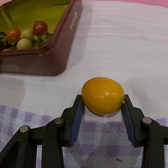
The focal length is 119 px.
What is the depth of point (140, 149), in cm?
9.7
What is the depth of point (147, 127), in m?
0.069
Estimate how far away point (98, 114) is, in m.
0.118
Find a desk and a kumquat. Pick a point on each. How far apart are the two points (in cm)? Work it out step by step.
Desk: pixel (141, 53), depth: about 15.9 cm
Kumquat: pixel (103, 95), depth: about 9.9 cm
Offset across the image: about 7.0 cm
Depth offset = 15.9 - 9.9 = 6.0 cm
Straight-line distance = sqrt(offset across the image^2 + depth offset^2) = sqrt(7.0^2 + 6.0^2) = 9.2 cm
